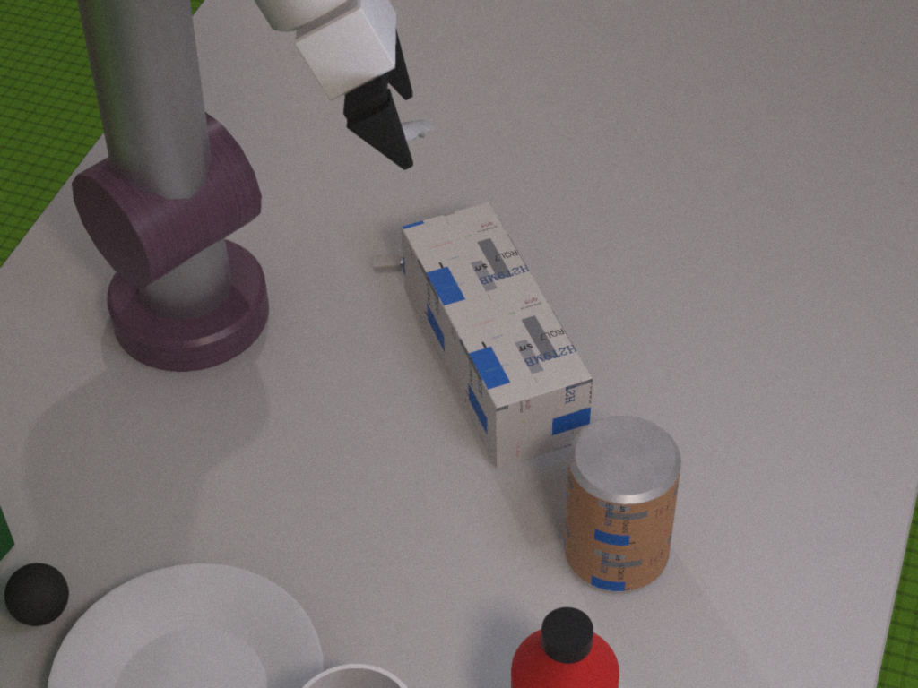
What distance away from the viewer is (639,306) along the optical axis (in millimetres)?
1317

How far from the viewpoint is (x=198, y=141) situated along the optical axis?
115.7 cm

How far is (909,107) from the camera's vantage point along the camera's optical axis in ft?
4.84

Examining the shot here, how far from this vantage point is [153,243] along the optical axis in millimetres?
1172

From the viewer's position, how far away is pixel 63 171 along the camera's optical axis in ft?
9.03

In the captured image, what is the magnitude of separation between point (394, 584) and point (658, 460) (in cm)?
21.1

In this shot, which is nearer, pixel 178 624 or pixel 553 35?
pixel 178 624

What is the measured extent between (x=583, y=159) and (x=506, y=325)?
0.930 ft

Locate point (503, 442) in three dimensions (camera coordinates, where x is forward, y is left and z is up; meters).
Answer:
(1.189, -0.032, -0.072)

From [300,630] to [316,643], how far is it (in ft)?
0.06

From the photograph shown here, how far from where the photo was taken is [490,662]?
3.607 feet

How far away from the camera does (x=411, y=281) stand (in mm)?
1305

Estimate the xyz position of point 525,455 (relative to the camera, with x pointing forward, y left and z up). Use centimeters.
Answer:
(121.0, -4.9, -8.3)

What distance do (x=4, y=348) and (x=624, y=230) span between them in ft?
1.69

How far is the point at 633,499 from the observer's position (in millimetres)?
1054

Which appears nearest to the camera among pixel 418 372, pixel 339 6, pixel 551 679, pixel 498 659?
pixel 339 6

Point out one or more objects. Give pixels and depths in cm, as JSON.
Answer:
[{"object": "ball", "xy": [36, 594], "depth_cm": 109.7}]

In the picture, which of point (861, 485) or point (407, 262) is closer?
point (861, 485)
